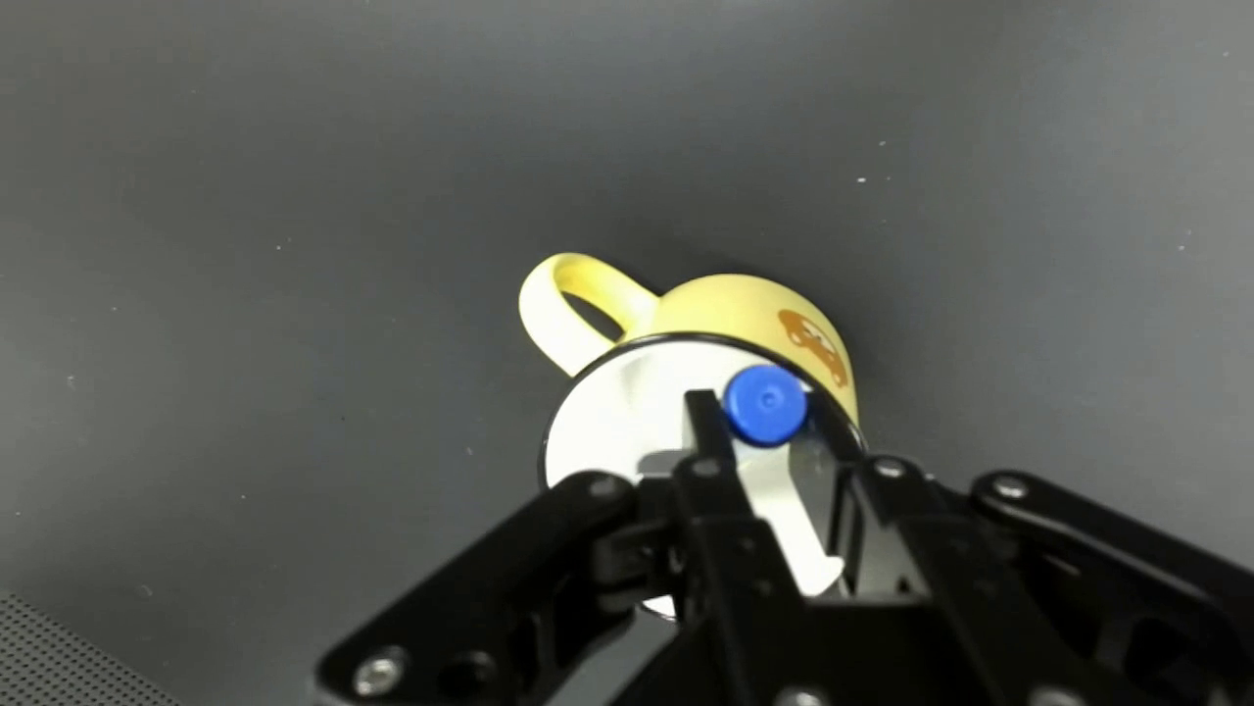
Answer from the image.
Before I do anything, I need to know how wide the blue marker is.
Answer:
Around 0.019 meters
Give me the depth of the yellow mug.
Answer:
Around 0.219 meters
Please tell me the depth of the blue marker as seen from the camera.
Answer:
Around 0.161 meters
